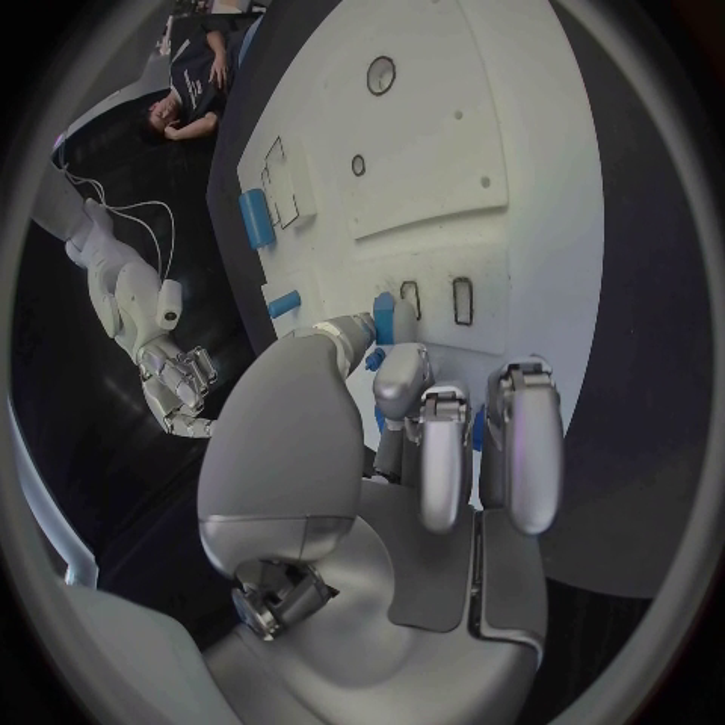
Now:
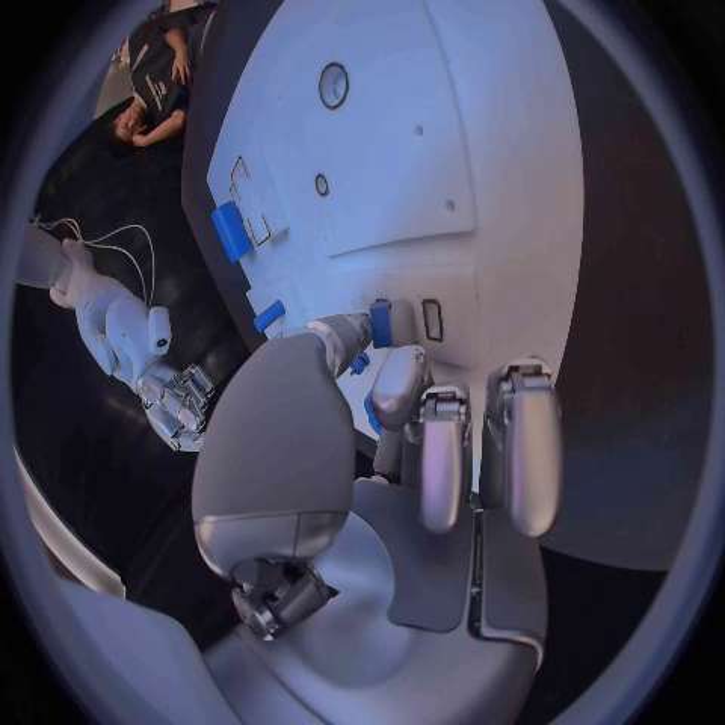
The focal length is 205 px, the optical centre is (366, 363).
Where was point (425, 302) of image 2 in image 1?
[455, 282]
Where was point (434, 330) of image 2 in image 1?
[463, 312]
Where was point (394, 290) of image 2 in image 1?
[424, 271]
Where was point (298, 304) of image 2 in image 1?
[315, 296]
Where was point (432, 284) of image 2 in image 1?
[464, 262]
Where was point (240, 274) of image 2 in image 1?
[258, 267]
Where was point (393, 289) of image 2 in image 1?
[422, 269]
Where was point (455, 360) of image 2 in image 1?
[483, 346]
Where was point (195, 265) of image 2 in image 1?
[210, 265]
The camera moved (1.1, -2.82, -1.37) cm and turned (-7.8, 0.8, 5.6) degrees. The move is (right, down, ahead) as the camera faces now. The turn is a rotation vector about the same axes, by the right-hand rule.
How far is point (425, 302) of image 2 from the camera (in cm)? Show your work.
Same point in image 1: (455, 282)
Lens distortion: too large to triangulate
Estimated depth ≈ 11.8 cm
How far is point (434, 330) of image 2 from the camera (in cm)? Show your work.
Same point in image 1: (463, 312)
Lens distortion: too large to triangulate
Estimated depth ≈ 12.4 cm
